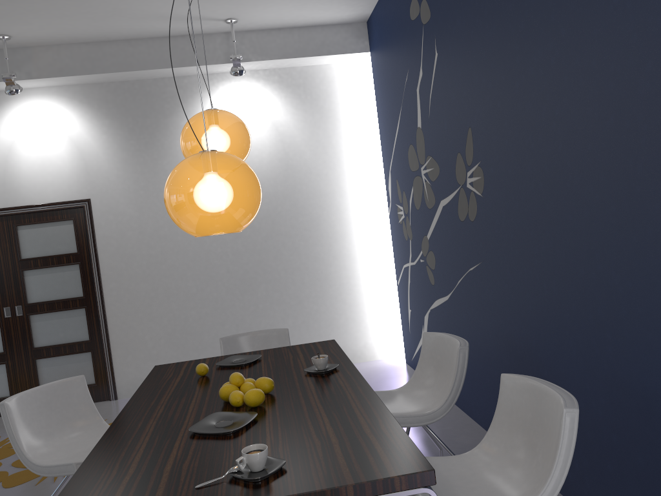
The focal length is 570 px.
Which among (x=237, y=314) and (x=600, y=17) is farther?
(x=237, y=314)

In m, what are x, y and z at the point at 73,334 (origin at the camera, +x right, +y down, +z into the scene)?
(-2.61, 0.88, 5.81)

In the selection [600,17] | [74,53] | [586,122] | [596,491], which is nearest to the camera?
[600,17]

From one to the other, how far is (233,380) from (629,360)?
1.64m

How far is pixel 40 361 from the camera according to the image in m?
5.77

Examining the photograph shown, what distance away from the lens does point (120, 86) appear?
18.9ft

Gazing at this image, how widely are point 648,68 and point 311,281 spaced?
4435 millimetres

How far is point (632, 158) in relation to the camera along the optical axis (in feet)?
6.82

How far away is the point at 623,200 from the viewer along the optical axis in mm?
2163

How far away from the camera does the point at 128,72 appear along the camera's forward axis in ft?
18.1

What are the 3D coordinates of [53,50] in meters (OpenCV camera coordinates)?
(-2.61, -1.86, 5.40)

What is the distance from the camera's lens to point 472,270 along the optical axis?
148 inches

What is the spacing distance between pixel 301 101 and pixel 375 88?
0.80 m

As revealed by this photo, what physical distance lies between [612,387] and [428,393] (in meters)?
1.09

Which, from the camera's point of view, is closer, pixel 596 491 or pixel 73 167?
pixel 596 491

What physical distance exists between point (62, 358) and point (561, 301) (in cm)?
498

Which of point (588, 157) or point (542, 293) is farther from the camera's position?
point (542, 293)

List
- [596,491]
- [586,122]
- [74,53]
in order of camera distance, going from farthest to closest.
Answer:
[74,53] > [596,491] > [586,122]

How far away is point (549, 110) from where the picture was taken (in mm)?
2602

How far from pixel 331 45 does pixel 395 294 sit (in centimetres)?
266

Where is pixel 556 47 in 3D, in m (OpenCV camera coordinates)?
(0.98, -0.87, 2.48)

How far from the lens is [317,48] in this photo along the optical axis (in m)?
5.73

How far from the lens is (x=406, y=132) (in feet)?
16.0
